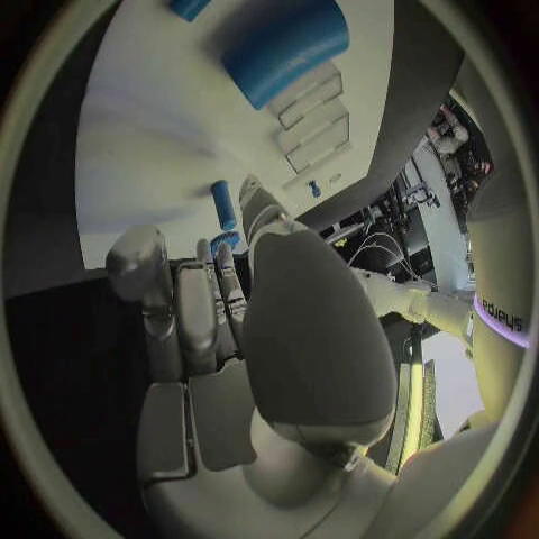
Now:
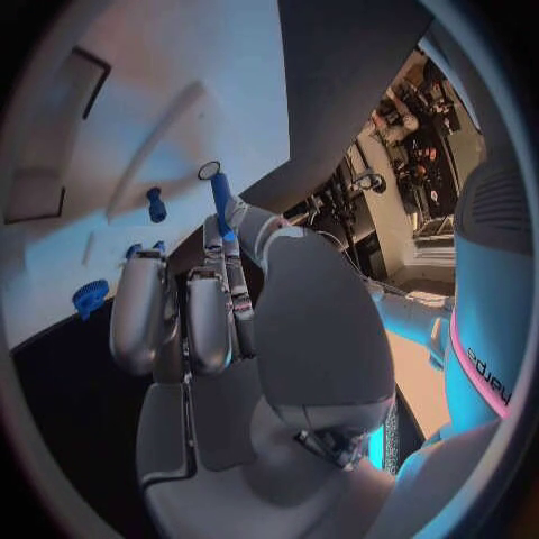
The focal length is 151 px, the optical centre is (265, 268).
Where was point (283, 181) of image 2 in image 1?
[358, 190]
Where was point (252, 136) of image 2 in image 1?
[355, 163]
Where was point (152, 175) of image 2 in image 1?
[316, 173]
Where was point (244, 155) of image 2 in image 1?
[348, 172]
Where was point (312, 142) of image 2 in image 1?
[380, 165]
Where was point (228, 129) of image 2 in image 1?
[349, 159]
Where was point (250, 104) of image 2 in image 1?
[360, 150]
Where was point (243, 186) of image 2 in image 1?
[338, 190]
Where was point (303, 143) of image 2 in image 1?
[376, 166]
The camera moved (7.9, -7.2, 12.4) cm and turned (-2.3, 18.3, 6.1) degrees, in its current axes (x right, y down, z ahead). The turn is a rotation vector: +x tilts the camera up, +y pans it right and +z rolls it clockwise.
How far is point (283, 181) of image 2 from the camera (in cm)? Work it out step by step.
Same point in image 1: (358, 190)
Lens distortion: too large to triangulate
Depth by eye ≈ 28.1 cm
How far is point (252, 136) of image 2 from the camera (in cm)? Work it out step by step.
Same point in image 1: (355, 163)
Lens distortion: too large to triangulate
Depth by eye ≈ 11.9 cm
